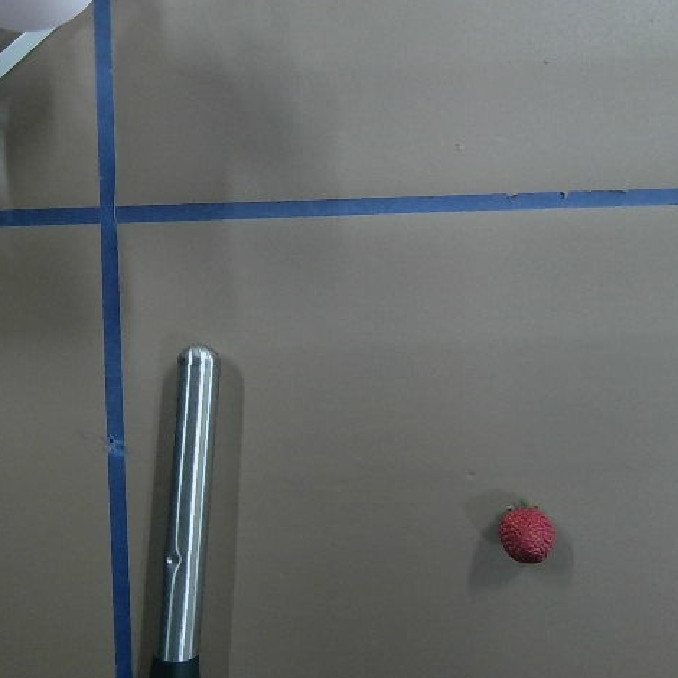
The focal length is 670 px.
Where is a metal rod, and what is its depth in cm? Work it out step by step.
Position in the image: (183, 564)
Edge pixels: (177, 660), (200, 347)
Size in pixels = √((200 - 177)² + (660 - 347)²) = 314 px
Physical size ≈ 17.2 cm
Depth = focal length × physical size / size in pixels = 670 × 17.2 / 314 = 36.7 cm
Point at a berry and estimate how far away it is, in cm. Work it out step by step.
Position in the image: (527, 530)
Edge pixels: (508, 552), (545, 515)
Size in pixels = √((545 - 508)² + (552 - 515)²) = 52 px
Physical size ≈ 2.9 cm
Depth = focal length × physical size / size in pixels = 670 × 2.9 / 52 = 37.4 cm
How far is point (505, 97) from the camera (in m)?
0.390
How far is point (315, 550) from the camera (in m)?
0.388
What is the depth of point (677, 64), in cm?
39.0
